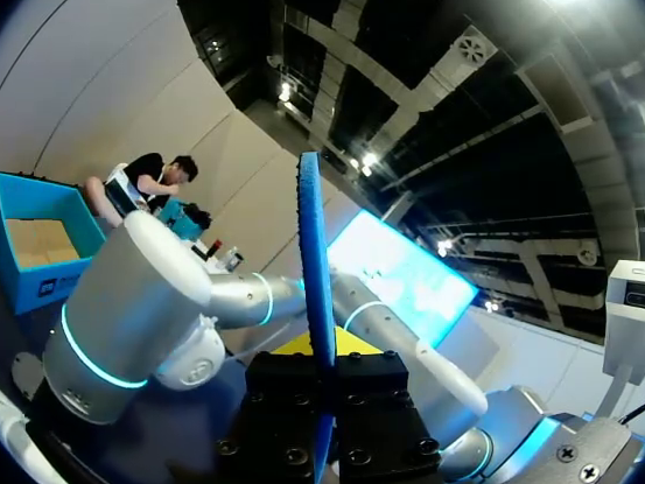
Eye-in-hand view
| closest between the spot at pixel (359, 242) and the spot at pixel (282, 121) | spot at pixel (359, 242) |
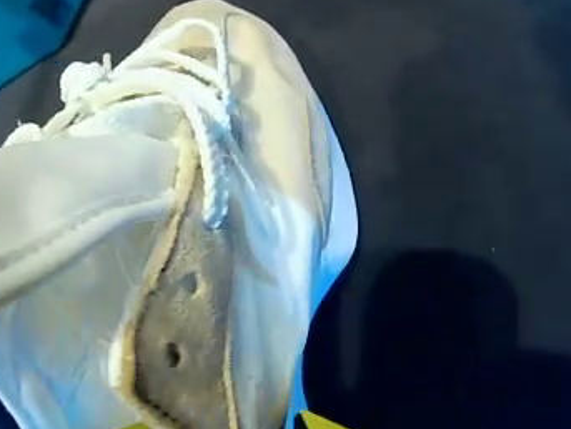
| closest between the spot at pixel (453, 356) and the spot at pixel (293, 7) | spot at pixel (453, 356) |
